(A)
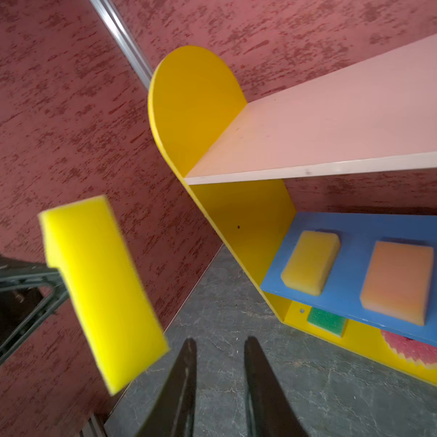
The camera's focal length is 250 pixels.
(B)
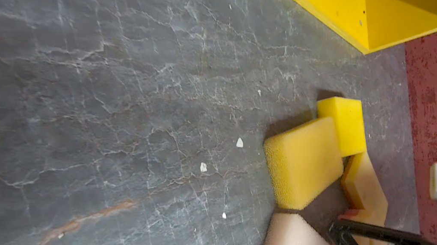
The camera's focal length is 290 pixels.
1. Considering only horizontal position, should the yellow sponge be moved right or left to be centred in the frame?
left
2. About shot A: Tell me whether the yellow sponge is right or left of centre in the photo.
left
